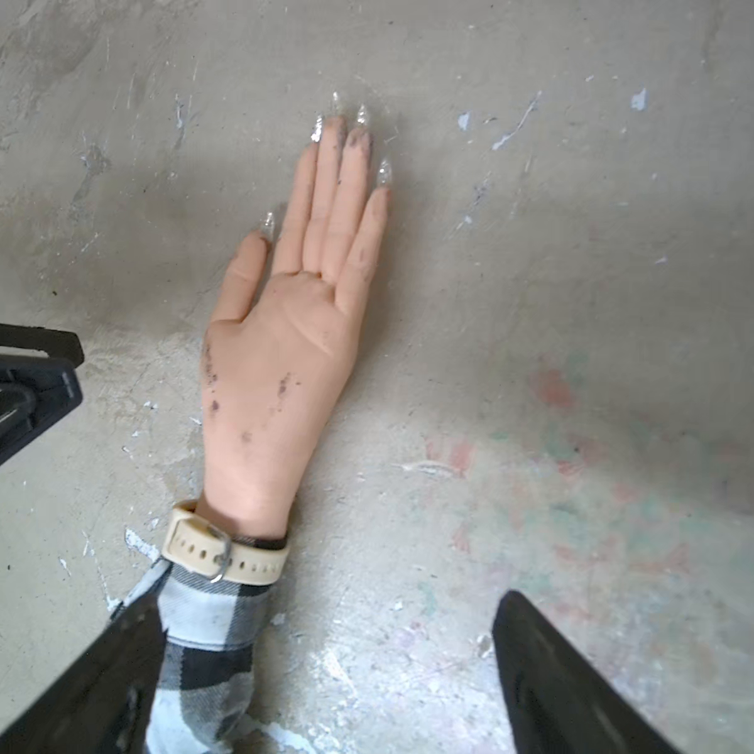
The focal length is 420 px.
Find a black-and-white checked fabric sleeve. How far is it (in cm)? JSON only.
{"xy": [212, 616], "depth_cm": 17.8}
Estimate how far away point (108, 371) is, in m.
0.29
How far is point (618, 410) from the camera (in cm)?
17.0
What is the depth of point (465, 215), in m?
0.20
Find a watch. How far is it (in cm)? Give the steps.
Pixel: (199, 545)
Edges: (169, 525), (278, 578)
Apparent size = √((278 - 169)² + (578 - 525)²) = 121 px
Real size ≈ 5.3 cm
Depth = focal length · real size / apparent size = 420 · 5.3 / 121 = 18.4 cm
